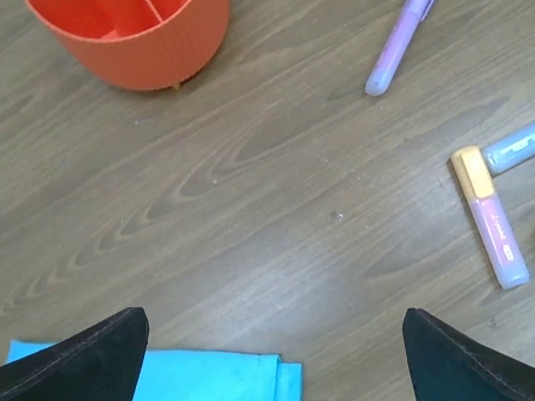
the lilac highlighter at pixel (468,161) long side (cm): 11
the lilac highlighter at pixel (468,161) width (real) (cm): 2
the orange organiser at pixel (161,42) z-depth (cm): 34
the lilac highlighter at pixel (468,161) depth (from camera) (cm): 37
